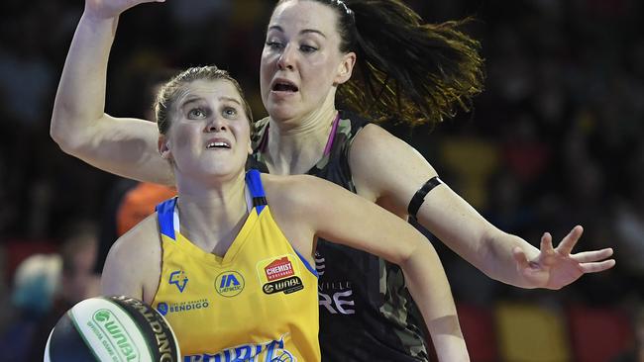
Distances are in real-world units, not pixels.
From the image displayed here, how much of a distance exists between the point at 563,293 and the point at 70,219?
12.7ft

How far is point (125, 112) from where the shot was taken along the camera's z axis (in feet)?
49.2

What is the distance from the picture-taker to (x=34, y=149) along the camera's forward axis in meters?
15.1

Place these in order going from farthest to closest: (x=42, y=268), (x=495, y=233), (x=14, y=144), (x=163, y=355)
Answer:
(x=14, y=144) > (x=42, y=268) > (x=495, y=233) > (x=163, y=355)

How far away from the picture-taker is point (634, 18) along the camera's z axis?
856 inches

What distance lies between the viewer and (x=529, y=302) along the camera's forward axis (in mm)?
15937

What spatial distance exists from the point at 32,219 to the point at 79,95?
25.6ft

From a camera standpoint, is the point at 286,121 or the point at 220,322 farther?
the point at 286,121

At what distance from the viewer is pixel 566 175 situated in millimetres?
17734

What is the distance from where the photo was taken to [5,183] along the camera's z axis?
14664 millimetres

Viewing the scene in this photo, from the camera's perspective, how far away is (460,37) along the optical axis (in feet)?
26.6

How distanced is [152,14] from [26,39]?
4.37ft

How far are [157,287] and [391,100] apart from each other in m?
2.45

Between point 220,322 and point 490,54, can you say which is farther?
point 490,54

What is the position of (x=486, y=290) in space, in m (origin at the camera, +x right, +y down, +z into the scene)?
(1.16, 0.77, 15.87)

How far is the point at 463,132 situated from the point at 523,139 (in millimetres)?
563

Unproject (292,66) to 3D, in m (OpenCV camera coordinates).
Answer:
(-0.09, -0.36, 7.09)

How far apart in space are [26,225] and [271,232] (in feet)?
29.2

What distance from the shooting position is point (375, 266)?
700 cm

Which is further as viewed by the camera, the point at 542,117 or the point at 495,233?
the point at 542,117

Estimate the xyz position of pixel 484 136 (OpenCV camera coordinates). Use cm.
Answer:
(135, -36, 1872)

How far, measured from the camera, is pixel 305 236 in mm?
6074

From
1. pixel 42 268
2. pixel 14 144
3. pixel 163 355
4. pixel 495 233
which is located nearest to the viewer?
pixel 163 355
